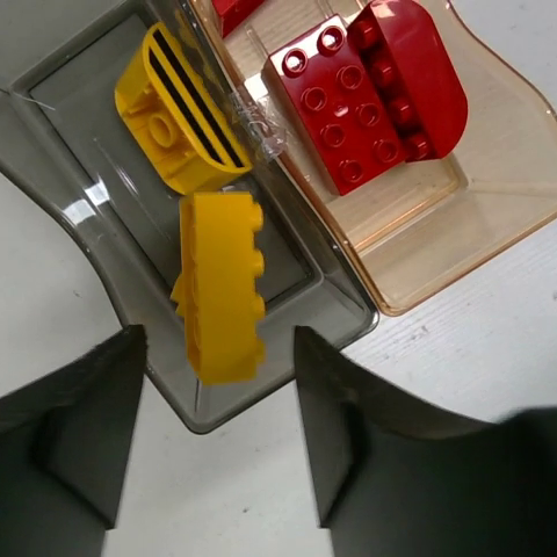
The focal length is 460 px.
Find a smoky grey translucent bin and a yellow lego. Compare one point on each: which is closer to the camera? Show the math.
Smoky grey translucent bin: at (23, 72), depth ≈ 18.7 cm
Yellow lego: at (180, 128), depth ≈ 16.3 cm
Comparison: 16.3 < 18.7
Answer: yellow lego
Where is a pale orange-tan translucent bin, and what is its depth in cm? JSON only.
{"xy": [399, 221], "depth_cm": 21.3}
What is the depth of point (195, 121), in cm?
16.4
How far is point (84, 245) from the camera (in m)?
0.169
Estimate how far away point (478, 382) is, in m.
0.234
